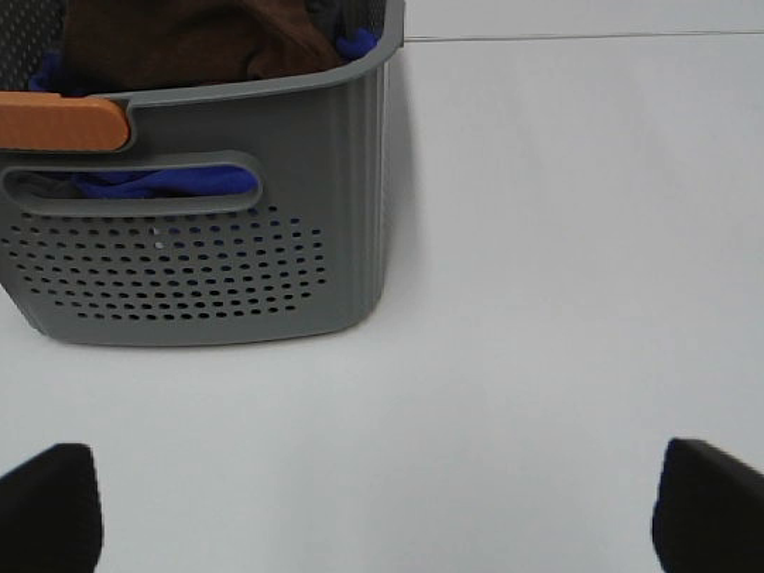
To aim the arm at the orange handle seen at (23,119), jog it 148 mm to the left and 41 mm up.
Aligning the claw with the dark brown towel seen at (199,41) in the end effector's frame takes 117 mm to the left and 72 mm up.
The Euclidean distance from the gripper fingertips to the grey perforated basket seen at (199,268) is 293 mm.
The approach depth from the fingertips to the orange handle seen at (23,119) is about 209 mm.
